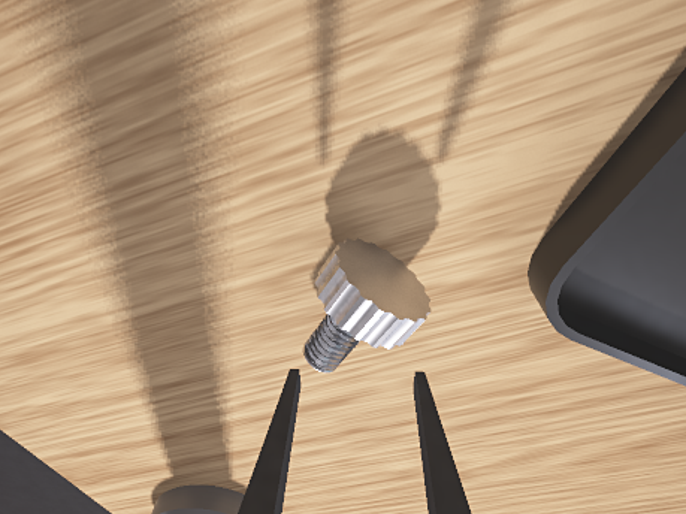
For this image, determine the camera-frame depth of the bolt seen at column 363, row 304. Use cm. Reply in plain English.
In camera coordinates, the bolt seen at column 363, row 304 has a depth of 14.9 cm.
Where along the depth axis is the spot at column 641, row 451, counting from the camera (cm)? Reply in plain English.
Looking through the camera, the spot at column 641, row 451 is about 26.8 cm away.
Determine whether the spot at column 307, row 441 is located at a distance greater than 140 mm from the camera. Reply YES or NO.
YES.
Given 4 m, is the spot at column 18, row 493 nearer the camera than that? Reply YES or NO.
YES.
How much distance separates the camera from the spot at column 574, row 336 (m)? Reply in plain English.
From the viewpoint of this photo, the spot at column 574, row 336 is 0.185 m away.
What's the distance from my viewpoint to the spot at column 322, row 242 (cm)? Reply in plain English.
From the lens, the spot at column 322, row 242 is about 18.8 cm away.
